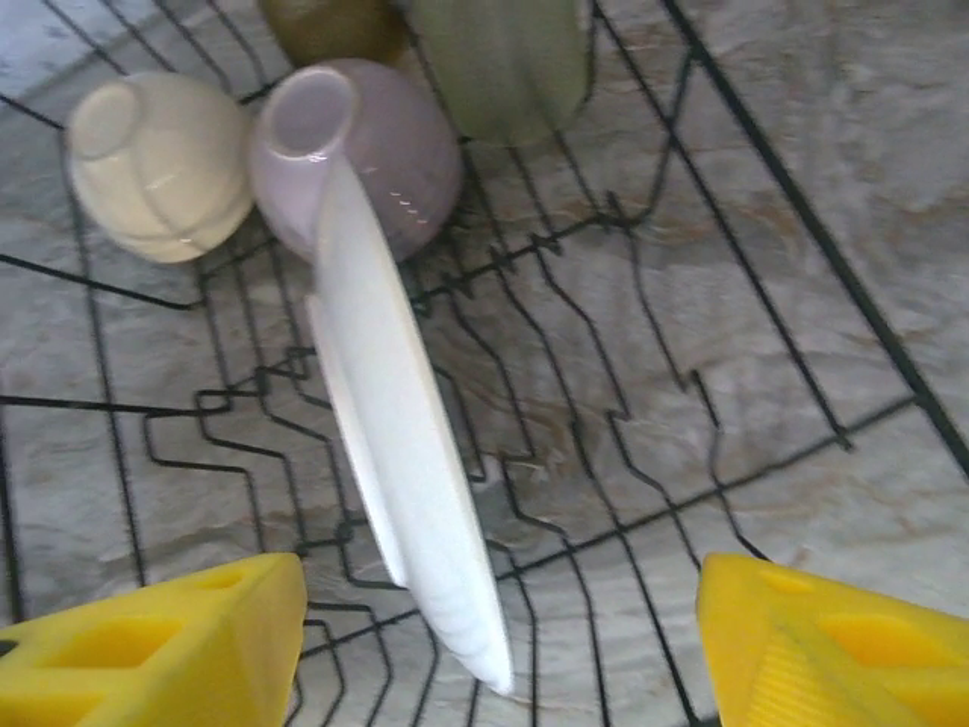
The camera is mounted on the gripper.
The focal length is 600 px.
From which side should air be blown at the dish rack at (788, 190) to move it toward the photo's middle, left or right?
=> Right
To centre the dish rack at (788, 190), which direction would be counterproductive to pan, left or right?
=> Left
